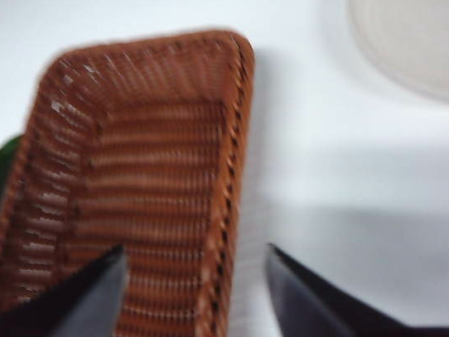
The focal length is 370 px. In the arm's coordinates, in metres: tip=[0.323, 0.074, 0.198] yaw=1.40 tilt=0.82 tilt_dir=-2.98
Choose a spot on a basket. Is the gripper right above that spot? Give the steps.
Basket: pixel (148, 190)
Spot straight below the gripper: (270, 308)
Gap right in the picture ≈ -0.091 m
Gap up in the picture ≈ 0.093 m
Picture right, in the arm's axes = (cos(yaw), sin(yaw)) = (cos(1.40), sin(1.40)) = (0.170, 0.985)
Picture up, in the arm's axes = (-sin(yaw), cos(yaw)) = (-0.985, 0.170)
Move = gap right × picture right + gap up × picture up = -0.091 × (0.170, 0.985) + 0.093 × (-0.985, 0.170) = (-0.107, -0.074) m
Goal = tip + move = (0.323, 0.074) + (-0.107, -0.074) = (0.216, 0.000) m
Length of the move = √((-0.107)² + (-0.074)²) = 0.130 m
Lined up (within 0.02 m)? 0.130 ≥ 0.02, so no
